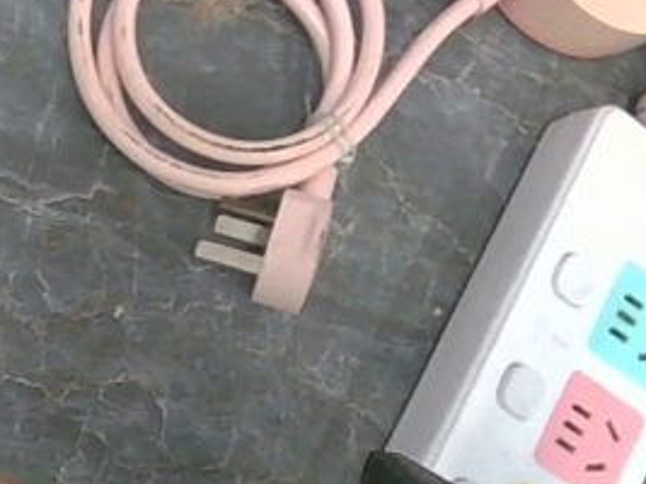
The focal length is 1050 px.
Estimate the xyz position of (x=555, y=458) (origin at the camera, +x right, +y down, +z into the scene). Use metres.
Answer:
(0.072, 0.071, 0.359)

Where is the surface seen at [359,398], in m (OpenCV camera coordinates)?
(0.011, 0.053, 0.361)

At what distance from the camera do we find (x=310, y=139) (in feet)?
1.096

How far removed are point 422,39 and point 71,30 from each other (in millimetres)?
115

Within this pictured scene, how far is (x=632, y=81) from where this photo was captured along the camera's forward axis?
0.430 meters

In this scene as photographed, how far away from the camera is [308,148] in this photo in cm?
33.4

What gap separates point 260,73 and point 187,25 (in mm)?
29

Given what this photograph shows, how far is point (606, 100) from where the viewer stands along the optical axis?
424mm

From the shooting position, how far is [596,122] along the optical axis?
15.05 inches

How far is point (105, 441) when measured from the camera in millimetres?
315

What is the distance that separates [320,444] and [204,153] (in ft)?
0.343

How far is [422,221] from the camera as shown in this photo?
38.0 centimetres

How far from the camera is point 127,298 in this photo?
1.062ft

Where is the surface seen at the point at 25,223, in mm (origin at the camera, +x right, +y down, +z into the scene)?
(-90, -6, 310)

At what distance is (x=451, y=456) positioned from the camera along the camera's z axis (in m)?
0.340
